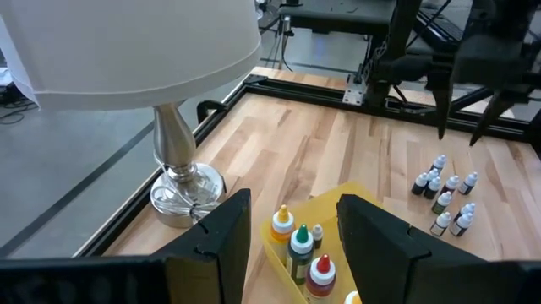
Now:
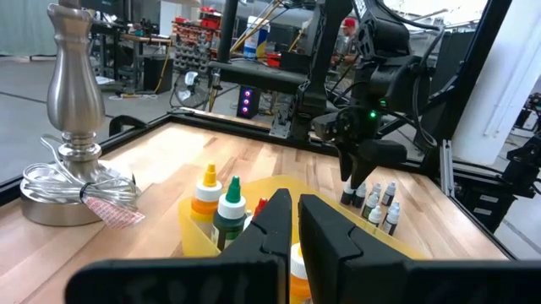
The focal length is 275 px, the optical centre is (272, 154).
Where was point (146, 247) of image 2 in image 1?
hidden
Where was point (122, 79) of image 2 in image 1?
hidden
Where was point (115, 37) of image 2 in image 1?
out of view
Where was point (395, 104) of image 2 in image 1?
moved
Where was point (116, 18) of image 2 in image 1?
out of view
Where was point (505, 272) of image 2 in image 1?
on the gripper
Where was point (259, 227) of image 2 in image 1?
on the gripper
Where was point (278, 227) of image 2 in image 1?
on the gripper
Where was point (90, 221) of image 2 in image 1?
hidden
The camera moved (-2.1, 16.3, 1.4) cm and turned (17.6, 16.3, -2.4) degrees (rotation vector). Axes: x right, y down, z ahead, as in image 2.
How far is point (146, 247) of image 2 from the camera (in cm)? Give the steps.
Same point in image 1: hidden, so can't triangulate
Depth ~ 35.9 cm
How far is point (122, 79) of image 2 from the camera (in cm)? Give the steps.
Same point in image 1: hidden, so can't triangulate
Depth ~ 398.1 cm
